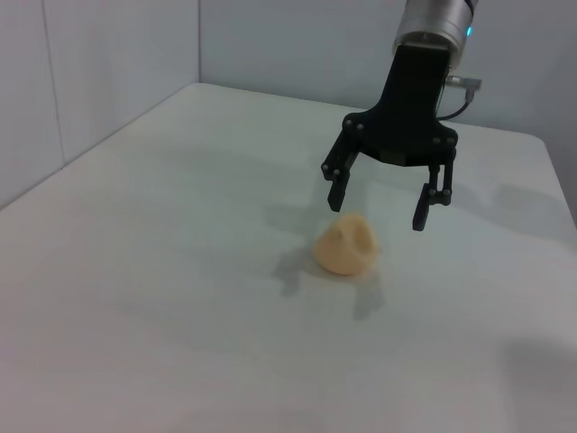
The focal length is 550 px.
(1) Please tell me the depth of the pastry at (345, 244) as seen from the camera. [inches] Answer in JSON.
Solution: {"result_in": 19.6}
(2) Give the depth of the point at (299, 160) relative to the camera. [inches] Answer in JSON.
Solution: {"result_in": 28.2}
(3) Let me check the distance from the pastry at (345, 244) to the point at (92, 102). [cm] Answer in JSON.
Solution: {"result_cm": 36.6}
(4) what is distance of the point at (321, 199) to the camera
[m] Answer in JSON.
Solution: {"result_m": 0.631}
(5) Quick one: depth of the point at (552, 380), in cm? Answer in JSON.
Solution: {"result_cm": 42.3}
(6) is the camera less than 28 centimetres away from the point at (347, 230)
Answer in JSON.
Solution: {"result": false}
